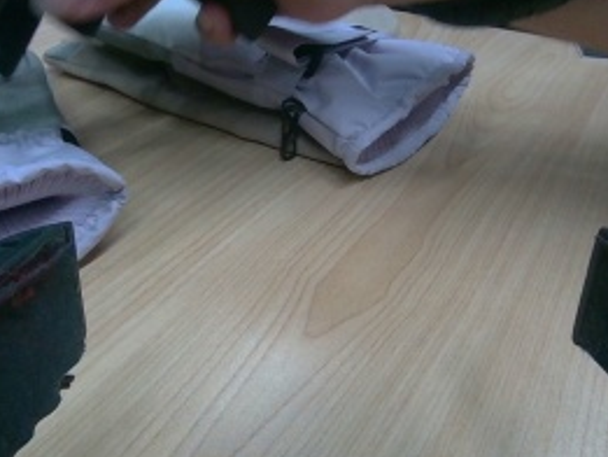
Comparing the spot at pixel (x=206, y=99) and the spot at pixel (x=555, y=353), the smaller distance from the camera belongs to the spot at pixel (x=555, y=353).
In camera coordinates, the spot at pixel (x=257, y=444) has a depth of 136 mm.
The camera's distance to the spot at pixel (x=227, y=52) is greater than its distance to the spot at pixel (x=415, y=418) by 119 mm.
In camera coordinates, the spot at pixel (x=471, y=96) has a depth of 318 mm.
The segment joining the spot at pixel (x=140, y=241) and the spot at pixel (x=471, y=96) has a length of 224 mm.
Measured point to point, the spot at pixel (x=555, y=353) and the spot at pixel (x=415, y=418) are 54 mm apart.
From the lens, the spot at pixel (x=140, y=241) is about 202 mm away.
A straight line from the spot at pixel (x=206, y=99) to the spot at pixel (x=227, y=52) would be 37 mm long.
